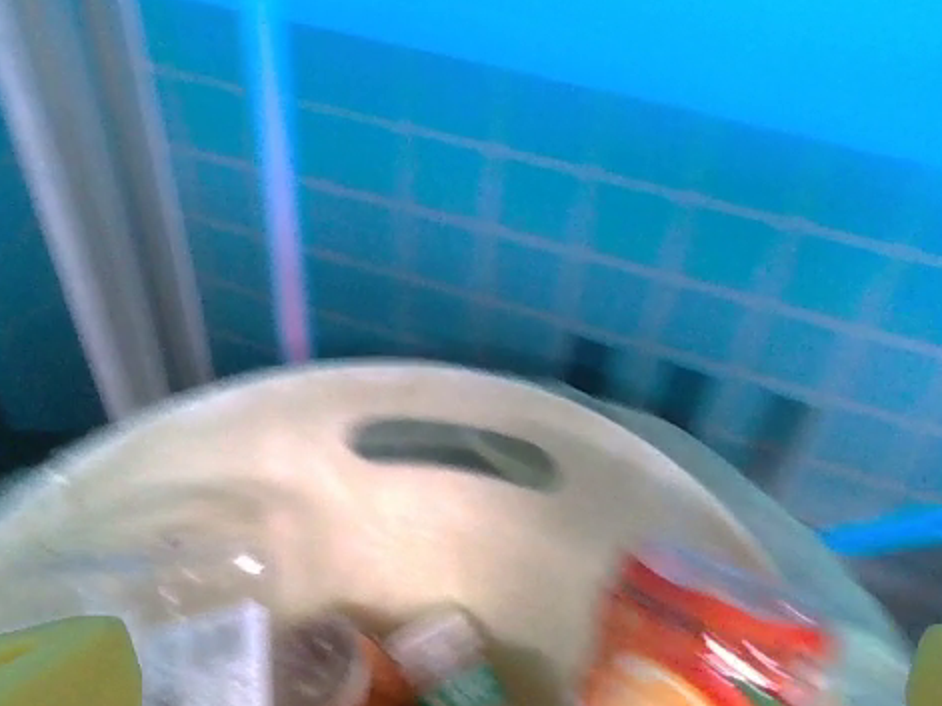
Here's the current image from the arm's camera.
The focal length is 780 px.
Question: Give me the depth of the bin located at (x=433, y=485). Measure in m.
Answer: 0.346 metres

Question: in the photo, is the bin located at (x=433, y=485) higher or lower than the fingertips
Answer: higher

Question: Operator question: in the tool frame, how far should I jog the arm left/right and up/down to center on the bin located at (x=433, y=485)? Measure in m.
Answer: 0.039 metres left, then 0.128 metres down

